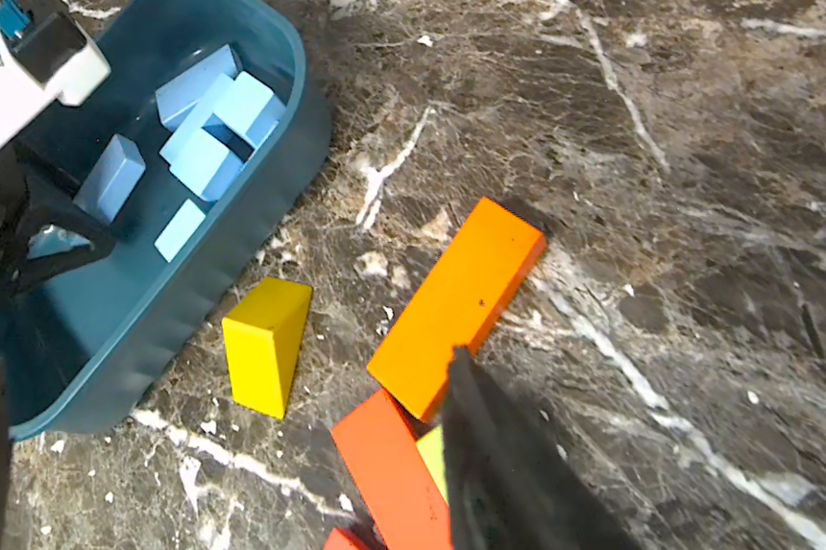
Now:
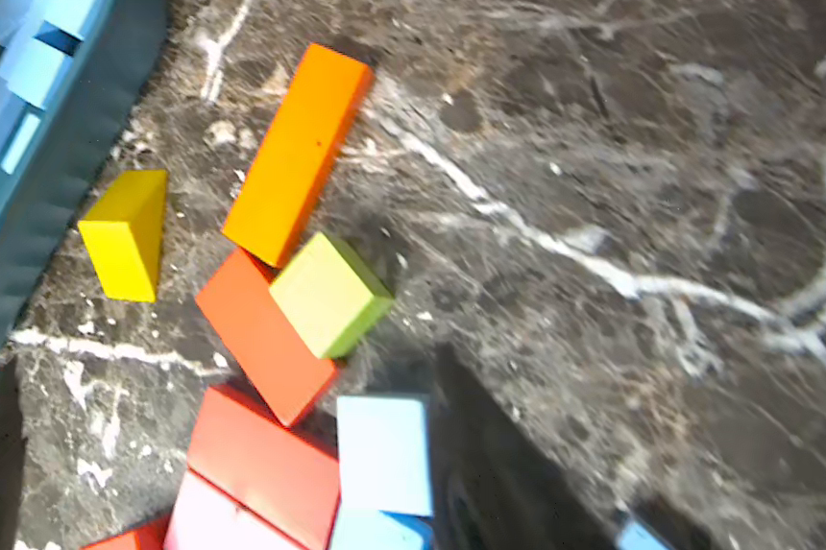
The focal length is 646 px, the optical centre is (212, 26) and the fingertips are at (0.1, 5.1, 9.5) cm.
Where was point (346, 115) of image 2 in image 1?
[513, 280]
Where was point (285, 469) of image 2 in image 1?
out of view
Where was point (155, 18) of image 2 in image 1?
[320, 135]
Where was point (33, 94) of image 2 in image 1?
[194, 183]
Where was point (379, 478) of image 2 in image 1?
out of view
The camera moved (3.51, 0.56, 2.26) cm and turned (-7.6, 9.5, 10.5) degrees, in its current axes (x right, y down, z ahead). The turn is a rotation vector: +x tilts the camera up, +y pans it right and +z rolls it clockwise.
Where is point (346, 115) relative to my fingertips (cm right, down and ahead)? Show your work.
Match in image 1: (513, 280)
Lens distortion: small
Without the rotation = (513, 280) rotated by (7.6, -9.5, -10.5) degrees = (412, 130)
Parallax in x = 412 − 346 = 66 px
Pixels from centre = 412 − 212 = 200 px
Depth = (focal length × move right − pixels from centre × move ahead) / parallax = (646 × 3.51 − 200 × 2.26) / 66 = (2267.46 − 452) / 66 = 1815.46 / 66 = 27.5 cm
Right of the camera ≈ 5.7 cm
Down from the camera ≈ 3.6 cm
From the fingertips = (right, down, depth) − fingertips = (5.7, 3.6, 27.5) − (0.1, 5.1, 9.5) = (5.6, -1.5, 18.0) cm
Between the fingers? no
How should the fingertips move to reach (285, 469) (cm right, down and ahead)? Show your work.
Match in image 1: out of view, so can't triangulate
Estimated depth ≈ 23.7 cm
Right of the camera ≈ 2.7 cm
Down from the camera ≈ 15.2 cm
From the fingertips = (right, down, depth) − fingertips = (2.7, 15.2, 23.7) − (0.1, 5.1, 9.5) = (2.6, 10.1, 14.2) cm
Between the fingers? no
